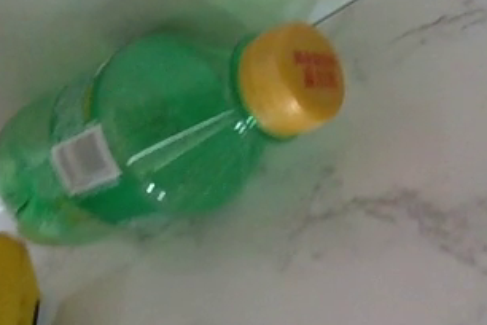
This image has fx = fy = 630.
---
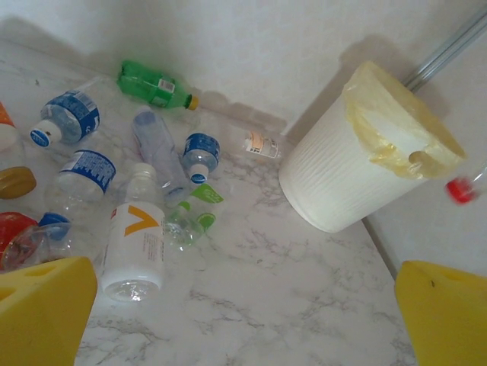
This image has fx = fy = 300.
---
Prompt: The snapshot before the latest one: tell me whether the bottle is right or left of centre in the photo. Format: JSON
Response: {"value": "left"}

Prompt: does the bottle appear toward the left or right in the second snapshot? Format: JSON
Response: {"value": "left"}

